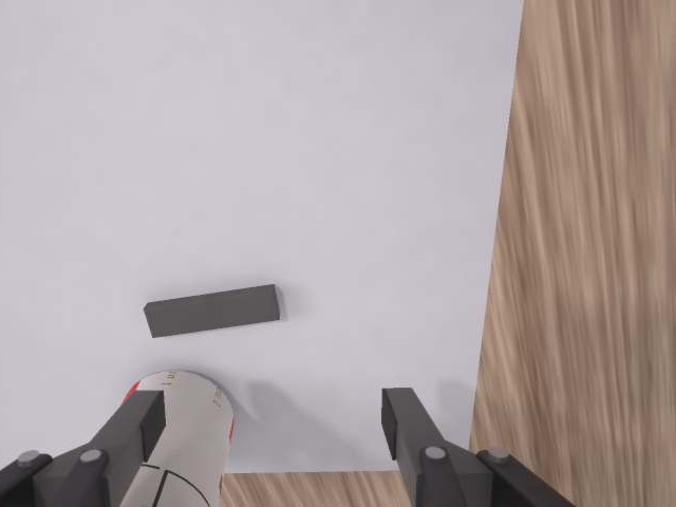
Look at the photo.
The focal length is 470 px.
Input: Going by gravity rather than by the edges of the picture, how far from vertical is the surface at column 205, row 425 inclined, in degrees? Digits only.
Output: 0
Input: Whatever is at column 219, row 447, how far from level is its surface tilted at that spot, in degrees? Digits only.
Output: 90
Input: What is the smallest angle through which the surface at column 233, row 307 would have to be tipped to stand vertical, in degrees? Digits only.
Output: 90
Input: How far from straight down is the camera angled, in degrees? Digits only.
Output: 21
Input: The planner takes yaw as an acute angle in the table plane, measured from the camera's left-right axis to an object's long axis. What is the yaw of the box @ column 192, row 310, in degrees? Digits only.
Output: 8
